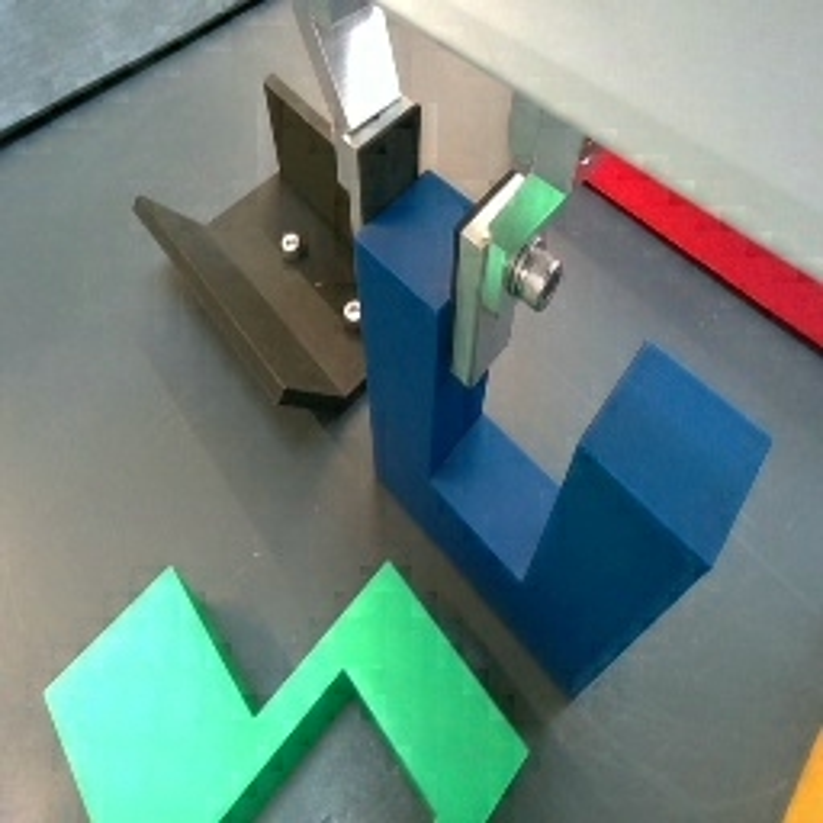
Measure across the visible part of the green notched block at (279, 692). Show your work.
Physical size: about 13.4 cm
Opposite edges: (46, 692), (483, 692)
Apparent size = 483 - 46 = 437 px
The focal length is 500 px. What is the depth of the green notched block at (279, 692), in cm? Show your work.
Distance = focal length * physical size / apparent size = 500 * 13.4 / 437 = 15.3 cm
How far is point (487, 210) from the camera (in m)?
0.116
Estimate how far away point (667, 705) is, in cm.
17.6
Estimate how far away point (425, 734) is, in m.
0.147
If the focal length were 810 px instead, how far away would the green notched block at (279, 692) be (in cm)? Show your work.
Distance = focal length * physical size / apparent size = 810 * 13.4 / 437 = 24.8 cm
